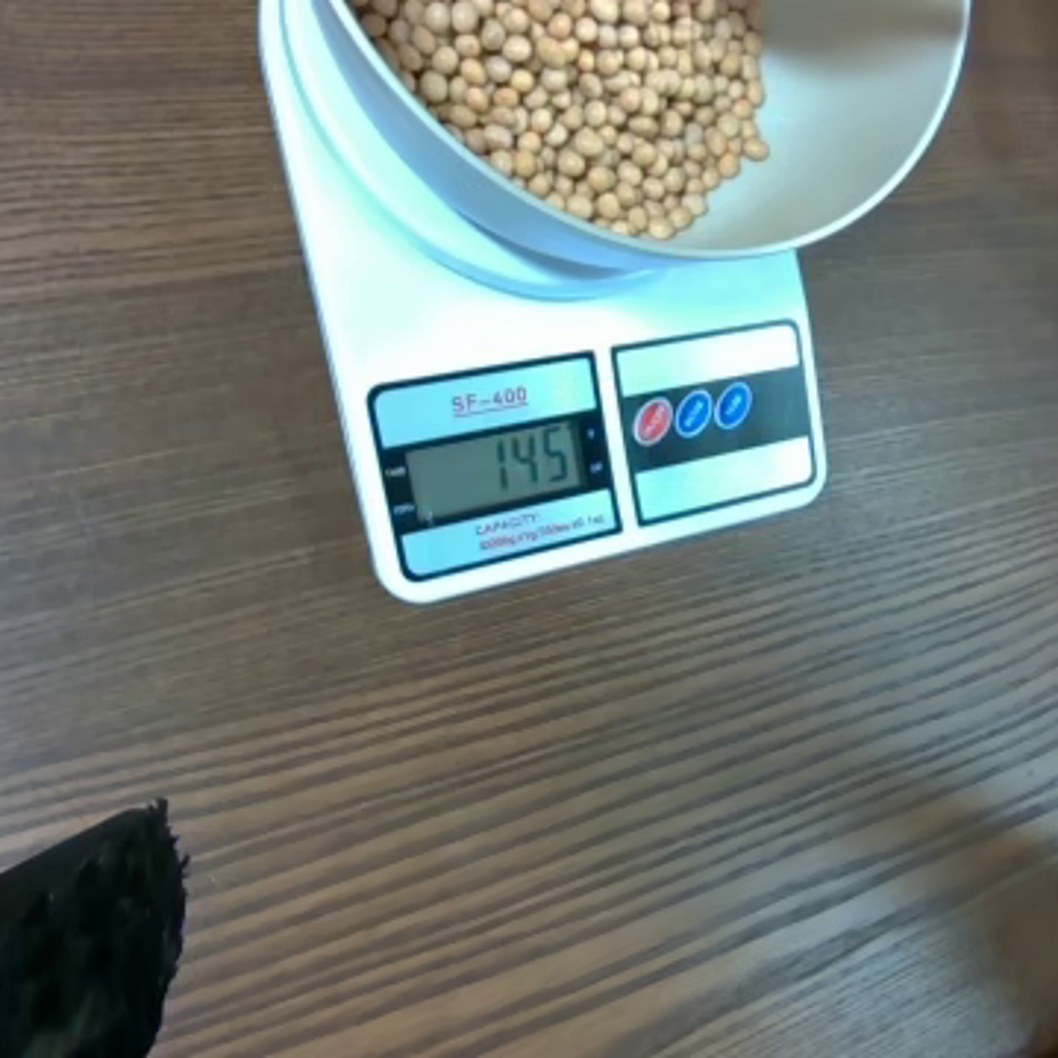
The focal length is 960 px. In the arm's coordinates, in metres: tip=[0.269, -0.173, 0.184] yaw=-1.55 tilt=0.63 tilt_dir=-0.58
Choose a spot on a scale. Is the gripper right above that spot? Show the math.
Scale: pixel (580, 401)
Spot straight below the gripper: (380, 678)
Gap right in the picture ≈ 0.053 m
Gap up in the picture ≈ 0.082 m
Picture right, in the arm's axes = (cos(yaw), sin(yaw)) = (cos(-1.55), sin(-1.55)) = (0.021, -1.000)
Picture up, in the arm's axes = (-sin(yaw), cos(yaw)) = (1.000, 0.021)
Move = gap right · picture right + gap up · picture up = 0.053 · (0.021, -1.000) + 0.082 · (1.000, 0.021) = (0.083, -0.051) m
Goal = tip + move = (0.269, -0.173) + (0.083, -0.051) = (0.352, -0.224) m
Length of the move = √(0.083² + (-0.051)²) = 0.097 m
Lined up (within 0.02 m)? 0.097 ≥ 0.02, so no
